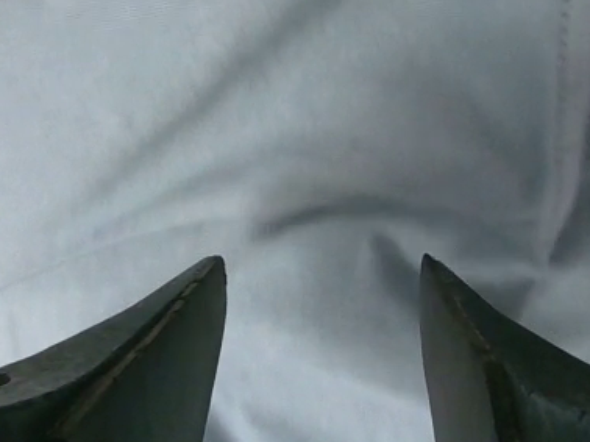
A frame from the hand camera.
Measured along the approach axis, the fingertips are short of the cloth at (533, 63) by 32 mm.
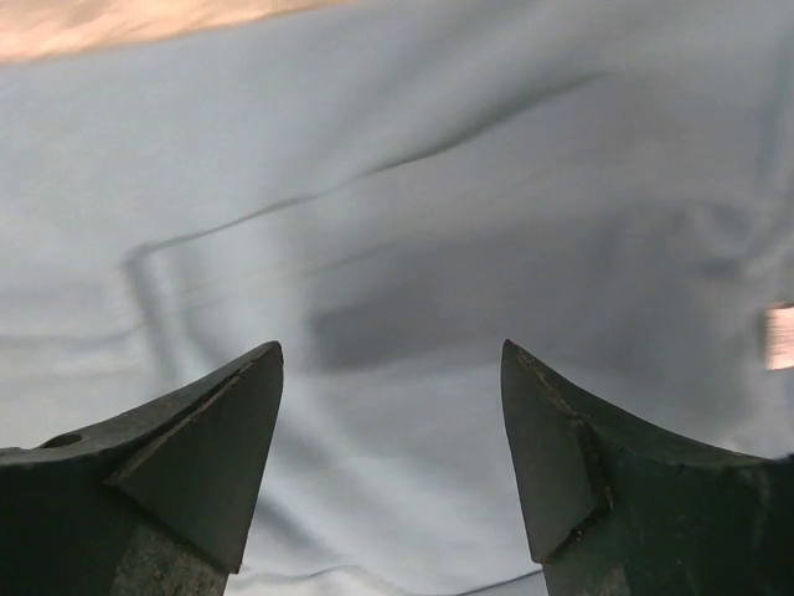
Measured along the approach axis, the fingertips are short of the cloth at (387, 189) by 58 mm.
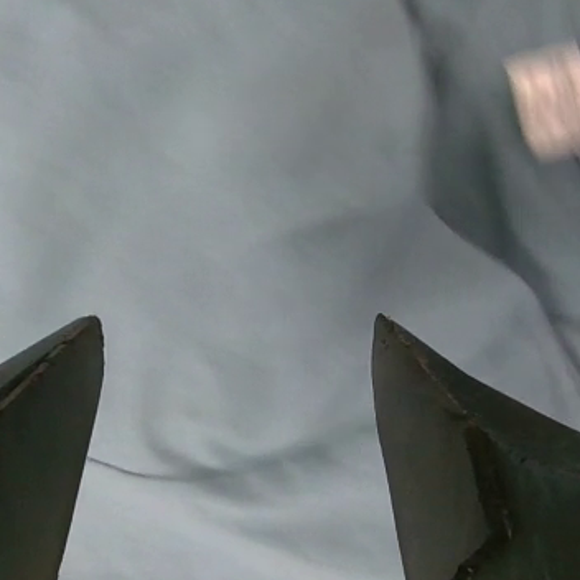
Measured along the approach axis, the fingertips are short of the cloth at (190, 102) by 95 mm.
